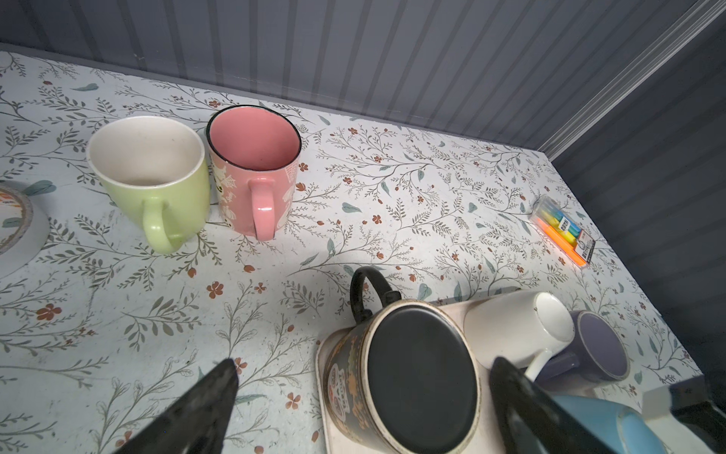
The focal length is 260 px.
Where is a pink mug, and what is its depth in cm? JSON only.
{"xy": [253, 139], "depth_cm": 29.6}
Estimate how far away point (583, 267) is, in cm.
52.0
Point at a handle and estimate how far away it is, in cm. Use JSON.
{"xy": [261, 186], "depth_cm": 23.1}
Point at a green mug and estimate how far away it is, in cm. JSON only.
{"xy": [145, 153], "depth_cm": 25.6}
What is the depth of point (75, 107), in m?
0.329
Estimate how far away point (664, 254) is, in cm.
55.6
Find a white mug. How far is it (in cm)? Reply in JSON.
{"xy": [520, 327], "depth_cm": 28.3}
